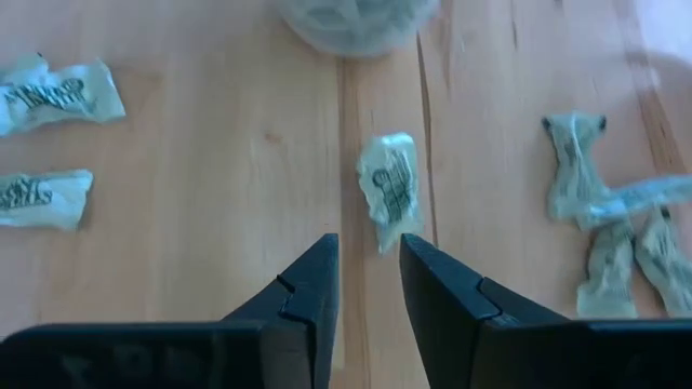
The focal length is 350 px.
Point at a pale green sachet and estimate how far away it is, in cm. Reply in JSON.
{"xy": [44, 198], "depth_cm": 15.3}
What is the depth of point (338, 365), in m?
0.153
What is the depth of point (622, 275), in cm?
16.3
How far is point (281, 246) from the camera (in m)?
0.163
